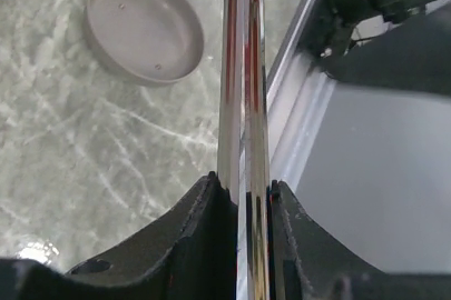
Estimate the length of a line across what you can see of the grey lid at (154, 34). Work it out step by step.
Actual size ≈ 11.0 cm
Opposite edges: (87, 0), (200, 57)
Size in the image = √((200 - 87)² + (57 - 0)²) = 127 px
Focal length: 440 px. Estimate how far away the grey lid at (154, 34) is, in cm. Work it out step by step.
Depth = focal length × actual size / size in the image = 440 × 11.0 / 127 = 38.1 cm
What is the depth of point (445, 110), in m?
0.75
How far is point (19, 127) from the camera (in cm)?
34.4
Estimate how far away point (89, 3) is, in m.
0.36
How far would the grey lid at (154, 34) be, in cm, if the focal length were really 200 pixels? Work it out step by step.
Depth = focal length × actual size / size in the image = 200 × 11.0 / 127 = 17.3 cm
